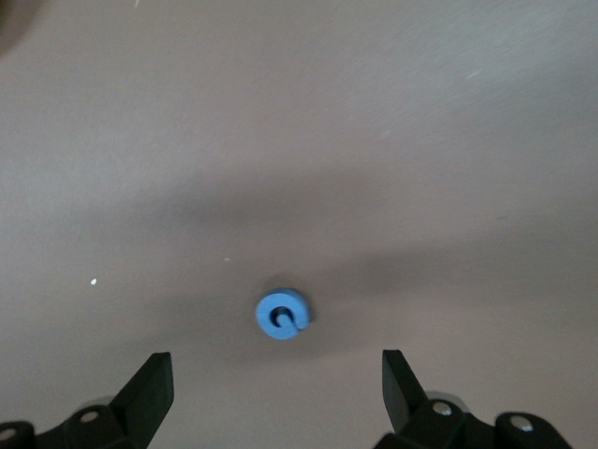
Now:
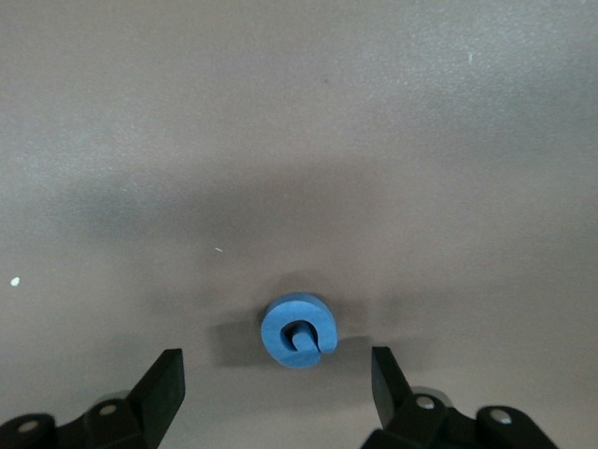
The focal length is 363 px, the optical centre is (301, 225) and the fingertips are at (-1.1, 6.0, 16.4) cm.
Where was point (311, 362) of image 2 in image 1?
[290, 333]
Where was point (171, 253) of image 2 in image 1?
[195, 259]
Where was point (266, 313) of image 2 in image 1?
[259, 301]
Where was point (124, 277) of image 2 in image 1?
[163, 277]
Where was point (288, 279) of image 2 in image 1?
[281, 273]
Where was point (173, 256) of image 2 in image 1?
[196, 259]
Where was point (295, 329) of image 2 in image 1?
[278, 312]
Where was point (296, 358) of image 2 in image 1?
[281, 332]
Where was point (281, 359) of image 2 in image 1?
[270, 333]
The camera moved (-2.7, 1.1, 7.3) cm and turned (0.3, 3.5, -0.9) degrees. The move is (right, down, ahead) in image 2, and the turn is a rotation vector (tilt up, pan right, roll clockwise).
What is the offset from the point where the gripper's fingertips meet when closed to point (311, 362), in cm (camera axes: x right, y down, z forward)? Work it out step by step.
In image 1: (290, 333)
Lens distortion: small
With the camera's turn undone = (290, 333) rotated by (-0.3, -3.5, 0.9) degrees = (266, 335)
Shift in x = 266 - 311 = -45 px
Pixels from centre = 266 - 301 = -35 px
Depth = (focal length * move right - pixels from centre * move ahead) / shift = (363 * (-2.7) - (-35) * 7.3) / (-45) = (-980.1 - (-255.5)) / (-45) = -724.6 / (-45) = 16.1 cm
Right of the camera = (x - centre x) * depth / focal length = (311 - 301) * 16.1 / 363 = 0.4 cm
Down from the camera = (y - centre y) * depth / focal length = (362 - 225) * 16.1 / 363 = 6.1 cm
From the fingertips = (right, down, depth) - fingertips = (0.4, 6.1, 16.1) - (-1.1, 6.0, 16.4) = (1.5, 0.1, -0.3) cm
Between the fingers? yes
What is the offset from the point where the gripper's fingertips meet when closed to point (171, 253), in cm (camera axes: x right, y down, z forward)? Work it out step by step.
In image 1: (195, 259)
Lens distortion: small
With the camera's turn undone = (195, 259) rotated by (-0.3, -3.5, 0.9) degrees = (170, 260)
Shift in y = 260 - 253 = 7 px, too small to triangulate
Depth ~ 15.6 cm
Right of the camera = (x - centre x) * depth / focal length = (171 - 301) * 15.6 / 363 = -5.6 cm
Down from the camera = (y - centre y) * depth / focal length = (253 - 225) * 15.6 / 363 = 1.2 cm
From the fingertips = (right, down, depth) - fingertips = (-5.6, 1.2, 15.6) - (-1.1, 6.0, 16.4) = (-4.5, -4.8, -0.8) cm
Between the fingers? no
